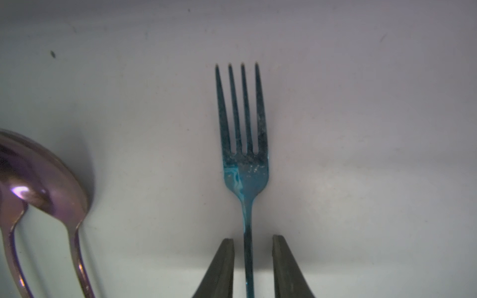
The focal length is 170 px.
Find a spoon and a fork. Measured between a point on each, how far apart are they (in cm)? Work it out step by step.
Spoon: pixel (43, 186), depth ~ 8.1 cm
Fork: pixel (244, 165), depth ~ 8.2 cm
Offset across the image ~ 9.8 cm
Depth offset = 8.2 - 8.1 = 0.1 cm
Straight-line distance = sqrt(offset across the image**2 + depth offset**2) = sqrt(9.8**2 + 0.1**2) = 9.8 cm
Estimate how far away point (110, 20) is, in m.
0.07
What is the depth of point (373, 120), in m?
0.08
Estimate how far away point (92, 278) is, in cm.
10.2
